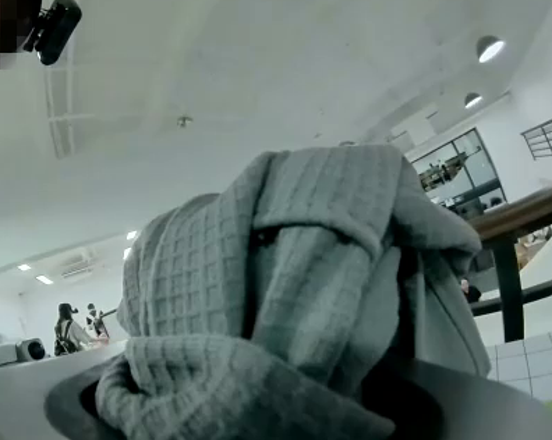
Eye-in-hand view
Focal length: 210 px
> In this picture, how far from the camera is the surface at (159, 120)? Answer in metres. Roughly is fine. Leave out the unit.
2.63
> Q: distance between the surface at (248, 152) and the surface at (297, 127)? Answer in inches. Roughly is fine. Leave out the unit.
50
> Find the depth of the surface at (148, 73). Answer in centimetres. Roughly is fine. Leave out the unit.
189
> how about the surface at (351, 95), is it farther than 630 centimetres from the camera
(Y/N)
N.
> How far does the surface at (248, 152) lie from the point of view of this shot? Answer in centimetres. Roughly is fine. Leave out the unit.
411
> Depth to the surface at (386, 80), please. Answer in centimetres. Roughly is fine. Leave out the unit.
375
